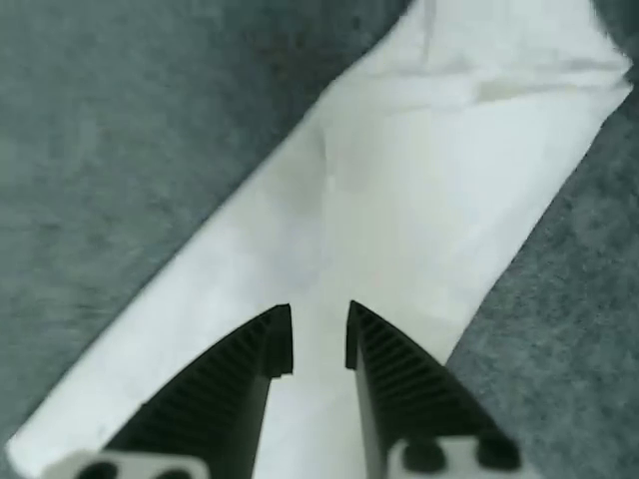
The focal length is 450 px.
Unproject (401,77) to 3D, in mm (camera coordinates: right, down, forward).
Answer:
(38, -74, 204)

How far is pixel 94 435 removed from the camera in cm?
23.6

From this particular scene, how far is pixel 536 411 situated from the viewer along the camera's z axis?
220 millimetres

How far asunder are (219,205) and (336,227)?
0.058 m

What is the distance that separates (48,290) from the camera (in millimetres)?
229

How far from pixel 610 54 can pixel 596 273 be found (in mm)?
98

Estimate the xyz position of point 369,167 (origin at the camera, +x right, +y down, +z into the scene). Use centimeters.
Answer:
(2.4, -3.4, 21.0)

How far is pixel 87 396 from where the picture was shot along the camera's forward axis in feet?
0.769

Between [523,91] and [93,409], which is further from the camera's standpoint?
[93,409]

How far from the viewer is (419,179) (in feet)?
0.687

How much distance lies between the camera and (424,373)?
9.9 centimetres

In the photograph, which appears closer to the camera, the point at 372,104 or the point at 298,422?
the point at 372,104

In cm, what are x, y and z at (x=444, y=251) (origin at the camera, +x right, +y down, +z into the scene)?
(6.0, 0.5, 21.3)

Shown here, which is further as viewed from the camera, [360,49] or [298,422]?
[298,422]

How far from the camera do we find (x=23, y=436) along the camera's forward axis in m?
0.239

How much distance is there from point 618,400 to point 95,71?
295mm

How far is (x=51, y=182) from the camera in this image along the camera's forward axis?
0.222 meters

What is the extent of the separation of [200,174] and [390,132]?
9.2 centimetres

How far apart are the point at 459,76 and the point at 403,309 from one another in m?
0.110

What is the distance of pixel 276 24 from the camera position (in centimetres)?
20.4

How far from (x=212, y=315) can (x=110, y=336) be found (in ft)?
0.178
